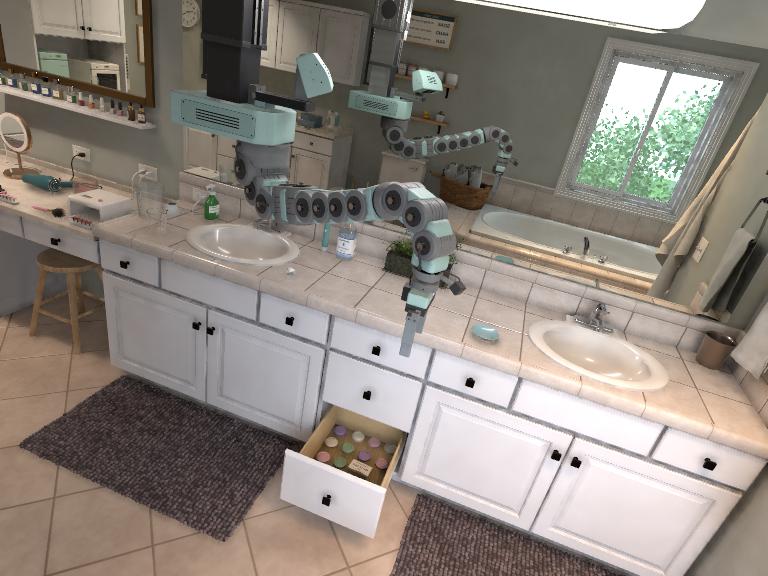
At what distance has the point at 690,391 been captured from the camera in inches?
63.72

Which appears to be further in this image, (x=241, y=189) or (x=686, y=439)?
(x=241, y=189)

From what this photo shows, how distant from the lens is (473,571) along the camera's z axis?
1744mm

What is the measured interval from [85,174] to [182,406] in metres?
1.389

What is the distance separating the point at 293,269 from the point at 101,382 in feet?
4.010

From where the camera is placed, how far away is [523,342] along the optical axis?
1716mm

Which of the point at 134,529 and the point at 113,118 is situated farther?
the point at 113,118

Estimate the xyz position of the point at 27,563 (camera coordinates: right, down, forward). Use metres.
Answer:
(-1.148, 0.887, 1.506)

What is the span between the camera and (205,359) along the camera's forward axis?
6.708 feet

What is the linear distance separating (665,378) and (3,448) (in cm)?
253.4

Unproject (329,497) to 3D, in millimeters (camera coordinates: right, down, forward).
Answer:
(-195, 748, 1670)

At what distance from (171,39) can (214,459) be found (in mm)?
1869

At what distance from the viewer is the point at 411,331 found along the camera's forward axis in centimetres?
104.6

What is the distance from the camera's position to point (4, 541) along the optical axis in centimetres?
155.2

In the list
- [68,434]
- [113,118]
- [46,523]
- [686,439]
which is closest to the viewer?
[686,439]

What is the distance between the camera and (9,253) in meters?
2.522

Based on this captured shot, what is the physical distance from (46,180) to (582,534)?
2.822 metres

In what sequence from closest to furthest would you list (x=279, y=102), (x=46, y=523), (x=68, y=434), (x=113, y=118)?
(x=279, y=102) < (x=46, y=523) < (x=68, y=434) < (x=113, y=118)

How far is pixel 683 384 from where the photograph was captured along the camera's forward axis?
1655mm

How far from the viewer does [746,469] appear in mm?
1472

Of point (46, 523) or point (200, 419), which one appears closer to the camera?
point (46, 523)

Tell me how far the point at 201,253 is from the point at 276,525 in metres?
1.100

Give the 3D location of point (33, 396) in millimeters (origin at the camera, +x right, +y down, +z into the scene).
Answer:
(-1593, 493, 2124)
